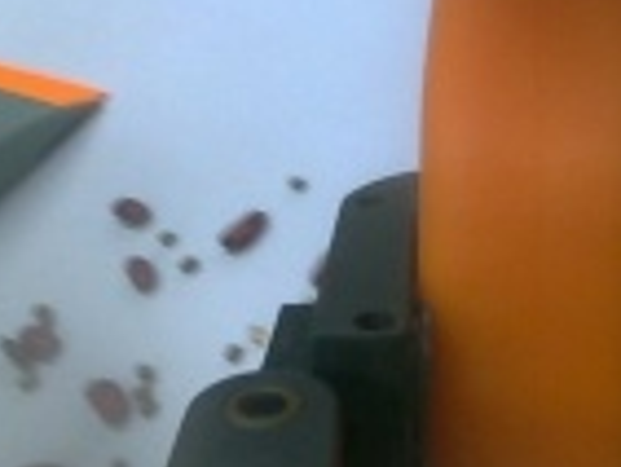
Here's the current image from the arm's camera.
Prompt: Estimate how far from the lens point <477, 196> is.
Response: Point <477, 196> sits 79 mm from the camera.

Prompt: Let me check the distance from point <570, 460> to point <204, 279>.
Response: The estimated distance from point <204, 279> to point <570, 460> is 232 mm.

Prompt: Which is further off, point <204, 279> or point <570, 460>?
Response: Between point <204, 279> and point <570, 460>, the one lying at greater depth is point <204, 279>.

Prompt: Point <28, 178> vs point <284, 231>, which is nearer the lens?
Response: Of point <28, 178> and point <284, 231>, the shallower in depth is point <284, 231>.

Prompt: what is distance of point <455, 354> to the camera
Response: The z-distance from the camera to point <455, 354> is 81 mm.

